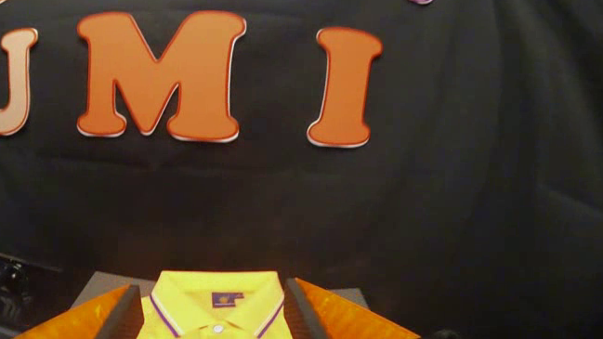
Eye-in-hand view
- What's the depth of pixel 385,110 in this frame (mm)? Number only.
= 750
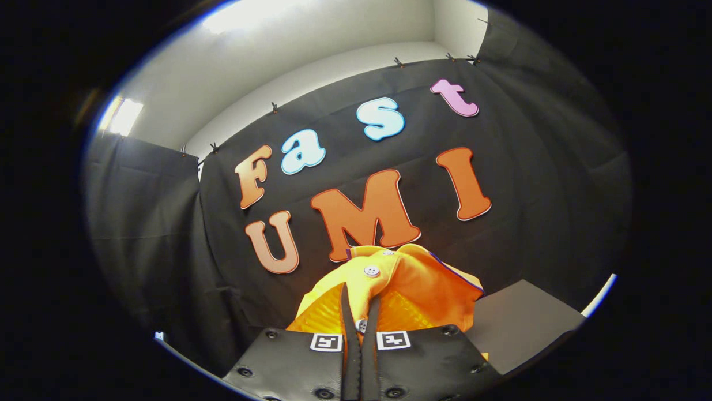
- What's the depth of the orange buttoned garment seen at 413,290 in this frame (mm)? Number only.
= 123
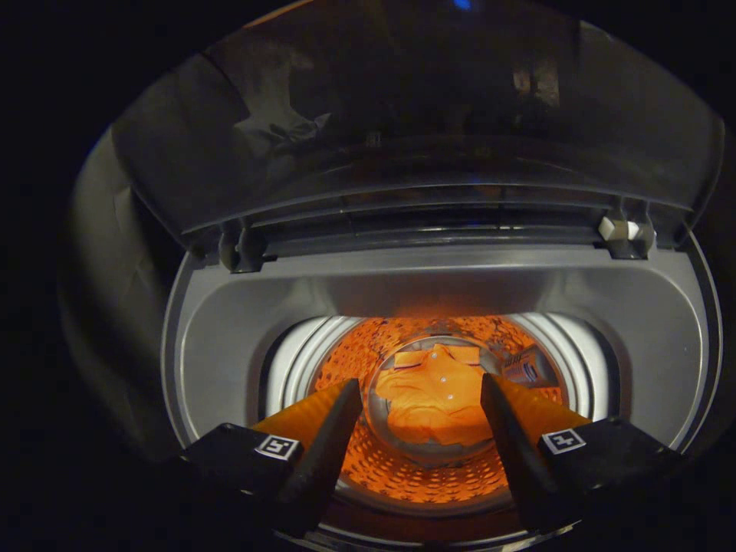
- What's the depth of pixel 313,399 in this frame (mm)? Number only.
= 120
